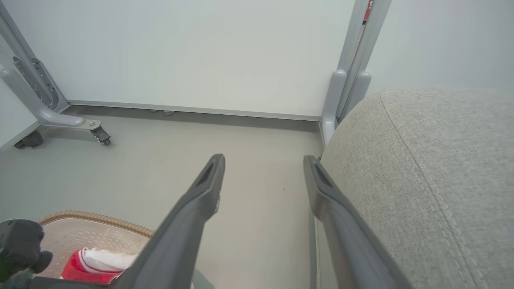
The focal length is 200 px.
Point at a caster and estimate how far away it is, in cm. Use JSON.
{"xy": [98, 133], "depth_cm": 61.1}
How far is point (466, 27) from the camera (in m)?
0.43
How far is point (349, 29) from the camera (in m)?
0.47
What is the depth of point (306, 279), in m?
0.38
